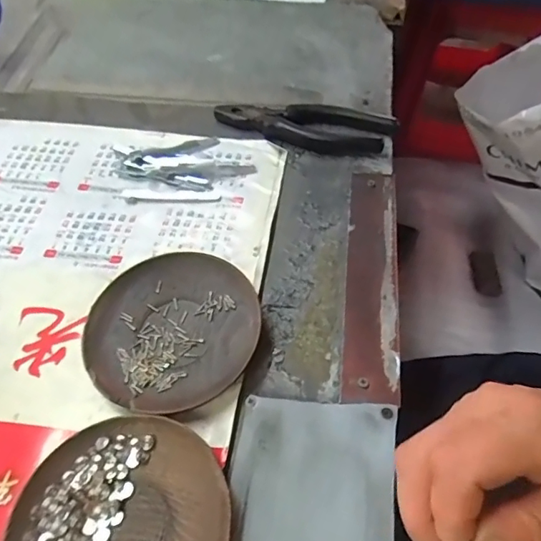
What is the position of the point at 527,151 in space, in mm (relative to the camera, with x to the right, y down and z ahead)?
(381, -176, 729)

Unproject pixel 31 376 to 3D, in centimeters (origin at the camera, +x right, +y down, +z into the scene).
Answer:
(-15.9, 7.1, 34.7)

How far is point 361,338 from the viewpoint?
0.345 metres

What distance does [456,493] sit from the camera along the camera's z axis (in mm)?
187

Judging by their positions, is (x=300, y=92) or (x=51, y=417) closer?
(x=51, y=417)

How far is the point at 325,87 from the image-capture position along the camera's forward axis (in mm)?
515

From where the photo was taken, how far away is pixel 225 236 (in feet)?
1.326

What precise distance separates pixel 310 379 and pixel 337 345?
0.030 metres

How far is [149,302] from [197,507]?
0.470ft

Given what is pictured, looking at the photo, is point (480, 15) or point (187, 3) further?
point (480, 15)

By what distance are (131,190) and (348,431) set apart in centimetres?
27.0

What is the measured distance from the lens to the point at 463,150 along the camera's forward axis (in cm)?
118.0

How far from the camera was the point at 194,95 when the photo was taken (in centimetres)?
52.1

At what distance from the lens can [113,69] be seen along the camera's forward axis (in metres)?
0.552

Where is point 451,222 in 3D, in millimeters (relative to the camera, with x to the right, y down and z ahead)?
(402, -107, 1106)

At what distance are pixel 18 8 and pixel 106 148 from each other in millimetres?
314

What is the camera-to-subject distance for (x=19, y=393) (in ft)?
1.116

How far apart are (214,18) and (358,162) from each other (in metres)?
0.300

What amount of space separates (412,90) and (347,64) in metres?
0.659

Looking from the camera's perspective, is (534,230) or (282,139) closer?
(282,139)

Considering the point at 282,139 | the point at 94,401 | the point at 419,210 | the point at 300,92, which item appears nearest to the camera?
the point at 94,401

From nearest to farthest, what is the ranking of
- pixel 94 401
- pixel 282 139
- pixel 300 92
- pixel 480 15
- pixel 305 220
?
pixel 94 401
pixel 305 220
pixel 282 139
pixel 300 92
pixel 480 15

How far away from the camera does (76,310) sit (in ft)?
1.218
